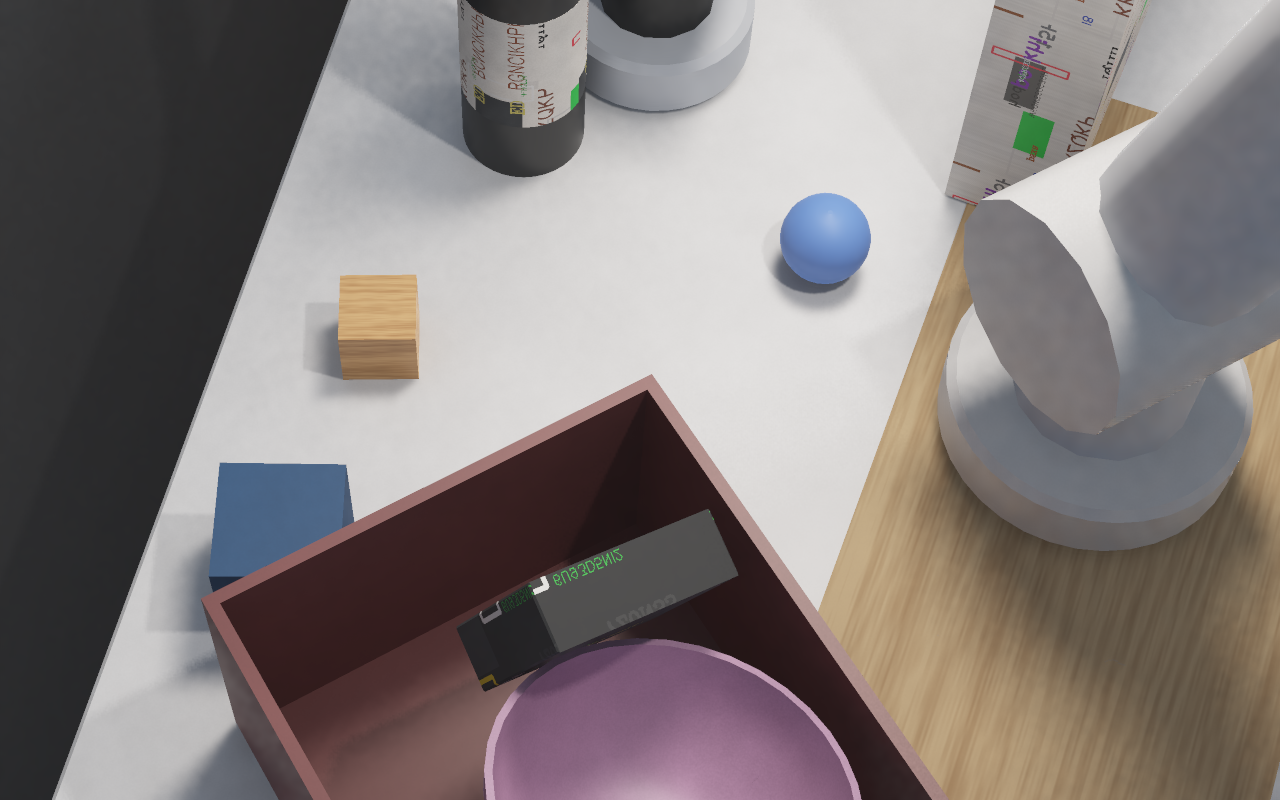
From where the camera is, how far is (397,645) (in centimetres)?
100.1

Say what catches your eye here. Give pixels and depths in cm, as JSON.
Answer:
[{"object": "block", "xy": [379, 327], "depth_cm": 104.8}, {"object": "box", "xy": [596, 599], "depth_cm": 84.2}]

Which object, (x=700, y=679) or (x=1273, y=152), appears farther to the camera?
(x=700, y=679)

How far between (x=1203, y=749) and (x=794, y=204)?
1.069 feet

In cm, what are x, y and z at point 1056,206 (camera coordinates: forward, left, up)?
(91.5, -16.4, 7.6)

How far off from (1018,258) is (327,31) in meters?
0.888

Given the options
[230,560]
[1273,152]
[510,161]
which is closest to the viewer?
[1273,152]

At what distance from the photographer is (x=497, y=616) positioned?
0.862m

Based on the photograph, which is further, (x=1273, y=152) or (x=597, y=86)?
(x=597, y=86)

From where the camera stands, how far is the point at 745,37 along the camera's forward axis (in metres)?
1.148

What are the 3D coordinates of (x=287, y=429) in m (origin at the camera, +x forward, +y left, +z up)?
(1.059, 0.160, -0.013)

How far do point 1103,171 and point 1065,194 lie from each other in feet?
0.069

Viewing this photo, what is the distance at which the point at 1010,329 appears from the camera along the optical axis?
0.974m

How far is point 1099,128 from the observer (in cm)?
116.4

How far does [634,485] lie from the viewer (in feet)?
3.293

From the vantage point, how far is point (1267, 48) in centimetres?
76.7

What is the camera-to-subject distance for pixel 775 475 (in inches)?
41.62

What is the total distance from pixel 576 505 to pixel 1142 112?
1.257ft
